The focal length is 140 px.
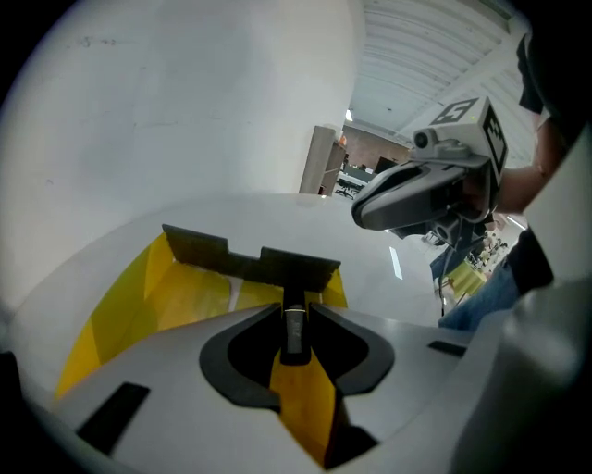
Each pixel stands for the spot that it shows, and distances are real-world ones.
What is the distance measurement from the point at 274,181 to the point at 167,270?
22.67 inches

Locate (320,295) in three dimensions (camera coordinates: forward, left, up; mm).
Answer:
(157, -30, -73)

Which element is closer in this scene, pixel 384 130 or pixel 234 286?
pixel 234 286

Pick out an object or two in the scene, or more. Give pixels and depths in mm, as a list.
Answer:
- slim dark makeup stick (293,329): 94 mm

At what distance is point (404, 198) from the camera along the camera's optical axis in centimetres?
8.5

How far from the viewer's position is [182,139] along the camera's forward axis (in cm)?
20.6

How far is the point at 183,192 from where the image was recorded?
0.264 m

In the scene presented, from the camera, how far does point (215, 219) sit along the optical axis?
0.778ft

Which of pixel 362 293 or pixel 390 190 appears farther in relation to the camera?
pixel 362 293

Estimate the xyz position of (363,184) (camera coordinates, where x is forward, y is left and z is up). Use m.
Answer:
(3.413, -1.829, 1.356)

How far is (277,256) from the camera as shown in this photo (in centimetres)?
13.1

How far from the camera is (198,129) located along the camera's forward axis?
22.4 cm

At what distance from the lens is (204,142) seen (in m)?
0.255

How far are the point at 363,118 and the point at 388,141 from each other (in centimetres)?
119.9

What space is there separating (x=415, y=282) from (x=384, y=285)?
9.2 cm

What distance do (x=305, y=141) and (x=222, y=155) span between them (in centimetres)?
58.3

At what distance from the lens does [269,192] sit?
0.623m

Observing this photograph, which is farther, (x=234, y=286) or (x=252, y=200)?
(x=252, y=200)
